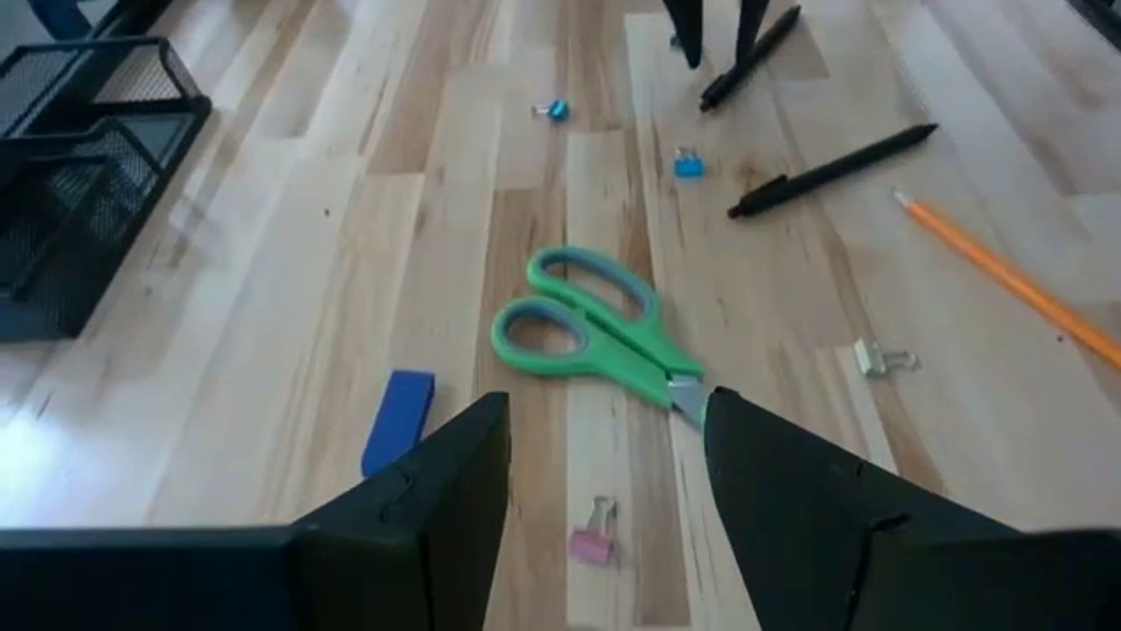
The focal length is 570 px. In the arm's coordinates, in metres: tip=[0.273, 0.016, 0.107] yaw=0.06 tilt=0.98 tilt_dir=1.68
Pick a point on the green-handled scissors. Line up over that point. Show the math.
Green-handled scissors: at (596, 333)
Going straight down, the gripper lands at: (620, 574)
Offset right in the picture ≈ -0.005 m
Offset up in the picture ≈ 0.101 m
Picture right, in the arm's axes = (cos(yaw), sin(yaw)) = (cos(0.06), sin(0.06)) = (0.998, 0.060)
Picture up, in the arm's axes = (-sin(yaw), cos(yaw)) = (-0.060, 0.998)
Move = offset right · picture right + offset up · picture up = -0.005 · (0.998, 0.060) + 0.101 · (-0.060, 0.998) = (-0.011, 0.100) m
New position = tip + move = (0.273, 0.016) + (-0.011, 0.100) = (0.262, 0.116) m
Length of the move = √((-0.011)² + 0.100²) = 0.101 m
Lined up before moving (within 0.02 m)? 0.101 ≥ 0.02, so no
